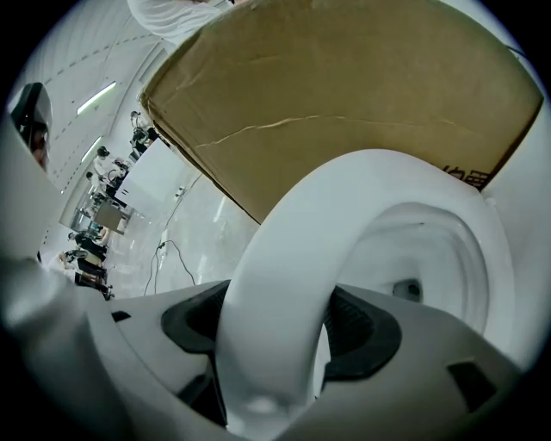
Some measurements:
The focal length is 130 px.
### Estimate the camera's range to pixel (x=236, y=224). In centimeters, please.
77.8cm.

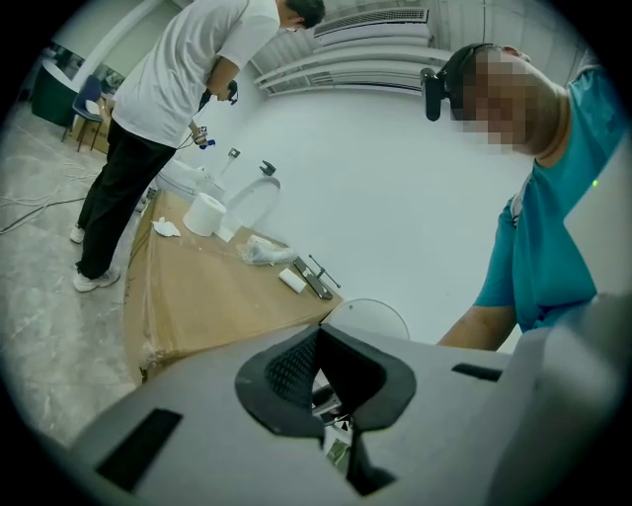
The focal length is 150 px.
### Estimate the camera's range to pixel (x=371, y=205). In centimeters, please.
89.2cm.

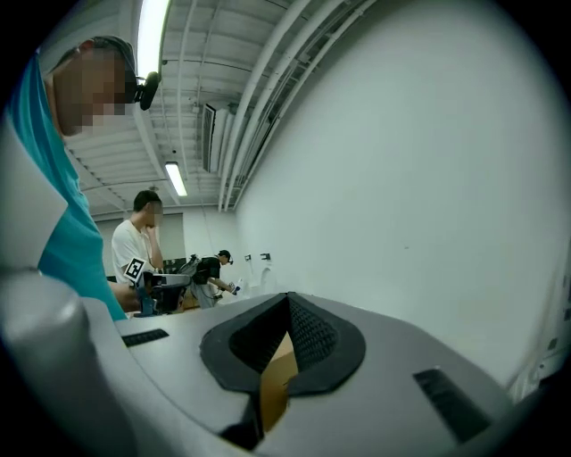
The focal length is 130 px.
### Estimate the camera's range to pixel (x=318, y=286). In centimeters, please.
110.2cm.

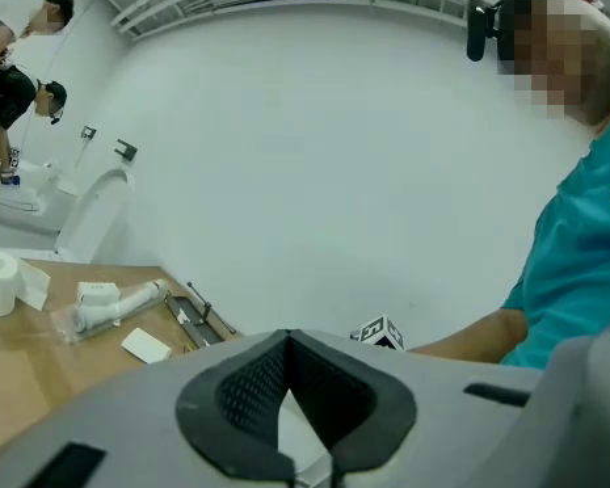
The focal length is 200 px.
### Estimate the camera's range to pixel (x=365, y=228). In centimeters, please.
66.9cm.

